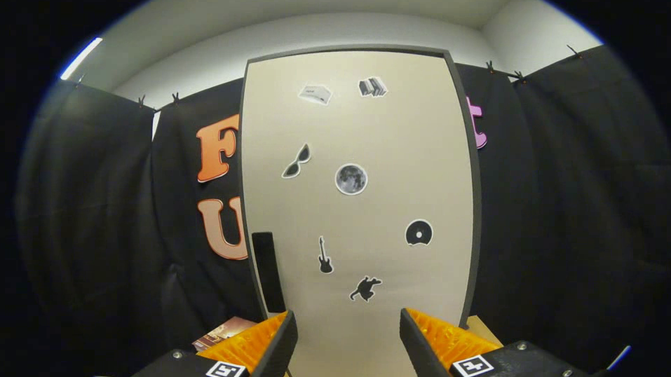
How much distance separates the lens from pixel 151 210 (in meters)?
0.82

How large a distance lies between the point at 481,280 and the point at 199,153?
1358 mm

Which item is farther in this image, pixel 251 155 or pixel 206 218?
pixel 206 218

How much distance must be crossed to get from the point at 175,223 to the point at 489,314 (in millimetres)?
1533

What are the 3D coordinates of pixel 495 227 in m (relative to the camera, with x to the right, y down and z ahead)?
(0.662, 0.162, 0.774)

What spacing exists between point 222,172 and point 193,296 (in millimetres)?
667

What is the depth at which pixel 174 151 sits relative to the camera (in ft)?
2.88

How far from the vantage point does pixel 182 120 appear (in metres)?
0.89

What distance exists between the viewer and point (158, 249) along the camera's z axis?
31.03 inches

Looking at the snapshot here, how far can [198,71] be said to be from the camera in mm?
954

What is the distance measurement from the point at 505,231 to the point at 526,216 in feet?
0.47

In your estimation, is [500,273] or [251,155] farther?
[500,273]

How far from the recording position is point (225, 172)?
82.9 cm

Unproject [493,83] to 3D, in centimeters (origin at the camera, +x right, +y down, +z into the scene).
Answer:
(75.4, -64.4, 82.0)

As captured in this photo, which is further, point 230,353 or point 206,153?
point 206,153

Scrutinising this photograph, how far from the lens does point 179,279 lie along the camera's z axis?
0.81 meters

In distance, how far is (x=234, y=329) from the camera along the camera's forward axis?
1.873ft

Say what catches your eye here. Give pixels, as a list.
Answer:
- tall beige shoe cabinet (376,167)
- dark vertical handle (268,271)
